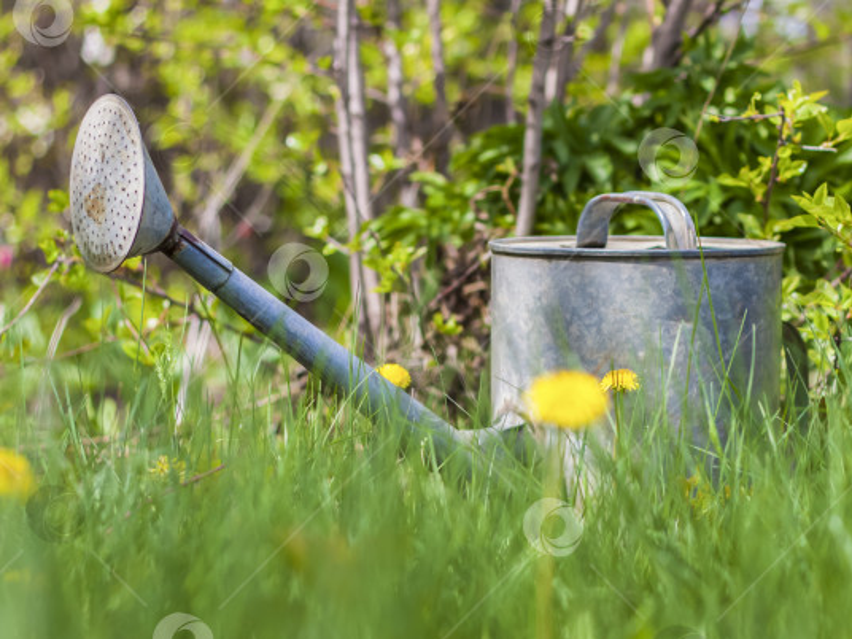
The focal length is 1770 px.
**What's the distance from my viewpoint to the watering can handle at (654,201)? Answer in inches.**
I'd estimate 52.7 inches.

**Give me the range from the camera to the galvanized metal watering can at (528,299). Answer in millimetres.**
Depth: 1358 millimetres.

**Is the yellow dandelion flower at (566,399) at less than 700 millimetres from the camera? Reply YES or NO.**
NO

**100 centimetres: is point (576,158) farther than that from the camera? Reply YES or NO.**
YES

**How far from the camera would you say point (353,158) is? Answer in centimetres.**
Depth: 179.0 centimetres.

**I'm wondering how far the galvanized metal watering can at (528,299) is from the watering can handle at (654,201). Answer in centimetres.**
Just about 12.3 centimetres.

